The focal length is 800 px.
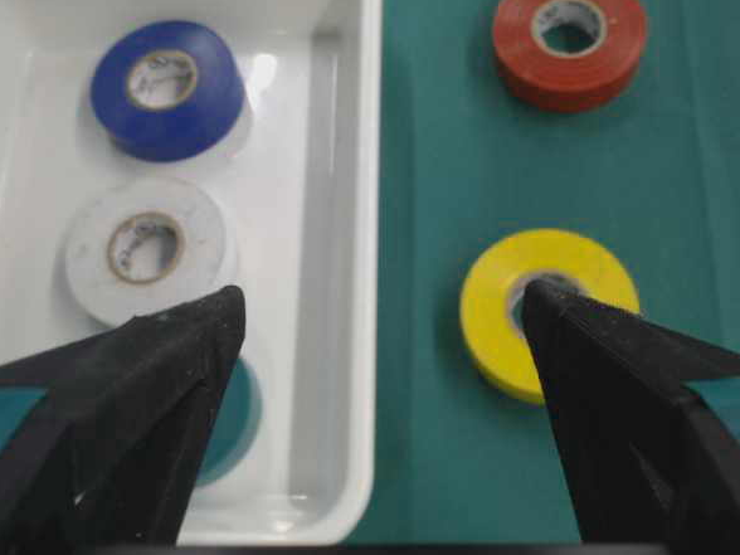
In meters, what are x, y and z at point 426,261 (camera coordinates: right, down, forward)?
(0.026, -0.008, 0.374)

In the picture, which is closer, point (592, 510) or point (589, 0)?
point (592, 510)

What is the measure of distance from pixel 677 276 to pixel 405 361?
12.7cm

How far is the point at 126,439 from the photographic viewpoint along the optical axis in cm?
11.0

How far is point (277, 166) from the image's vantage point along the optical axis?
401 millimetres

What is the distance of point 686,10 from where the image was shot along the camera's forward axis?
40.5cm

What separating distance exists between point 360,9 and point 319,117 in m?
0.058

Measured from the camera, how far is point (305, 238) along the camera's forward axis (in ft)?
1.263

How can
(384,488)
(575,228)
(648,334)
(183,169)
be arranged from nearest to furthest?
(648,334) → (384,488) → (575,228) → (183,169)

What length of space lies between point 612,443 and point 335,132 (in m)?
0.297

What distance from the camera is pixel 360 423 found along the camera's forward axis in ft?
1.015

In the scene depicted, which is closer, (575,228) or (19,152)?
(575,228)

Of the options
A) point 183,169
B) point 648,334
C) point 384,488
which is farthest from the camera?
point 183,169

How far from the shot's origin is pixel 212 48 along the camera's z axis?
40.2 cm

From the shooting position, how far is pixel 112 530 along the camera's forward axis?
0.412ft

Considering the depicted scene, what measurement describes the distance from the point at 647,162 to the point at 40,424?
339 mm

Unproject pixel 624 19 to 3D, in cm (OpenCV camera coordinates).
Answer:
(12.3, -12.4, 38.4)

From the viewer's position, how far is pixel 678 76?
39.3cm

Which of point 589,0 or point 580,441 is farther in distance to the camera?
point 589,0

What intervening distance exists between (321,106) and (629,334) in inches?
12.21

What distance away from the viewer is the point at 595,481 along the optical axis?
12.8cm

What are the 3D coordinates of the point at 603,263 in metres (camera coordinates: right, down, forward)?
(0.100, -0.006, 0.344)
